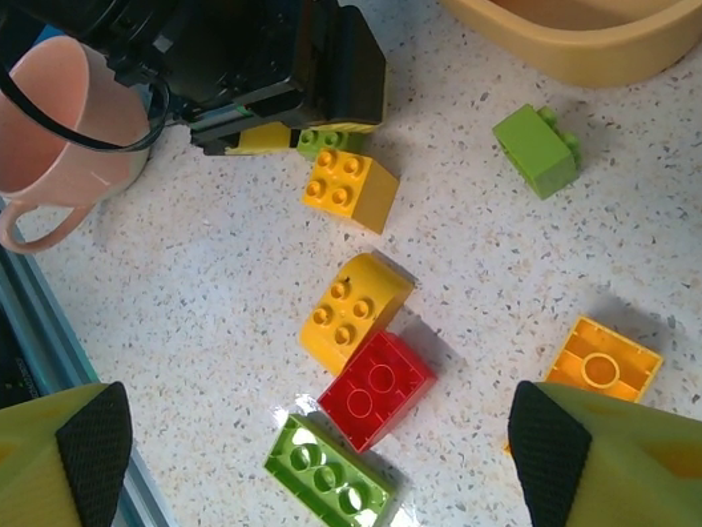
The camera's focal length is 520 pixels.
Operator: Hauling the curved yellow brick at (352,310) over to the green block at (536,148), which side of the curved yellow brick at (352,310) is the leading side, right or left?
Robot: Right.
Operator: If this photo were flipped top to bottom, would the orange brick at (602,359) appear to the left or right of the yellow two-by-two brick at (350,188)?
Robot: Right.
Operator: If this image were shown on a transparent display and viewed from its back, is the green block at (536,148) to the left or right of the yellow two-by-two brick at (350,188)?
Robot: Left.
Operator: If the camera swivels sideways, in which direction, right or left, is the orange brick at (602,359) lost before it is ever centred?
Robot: Left.
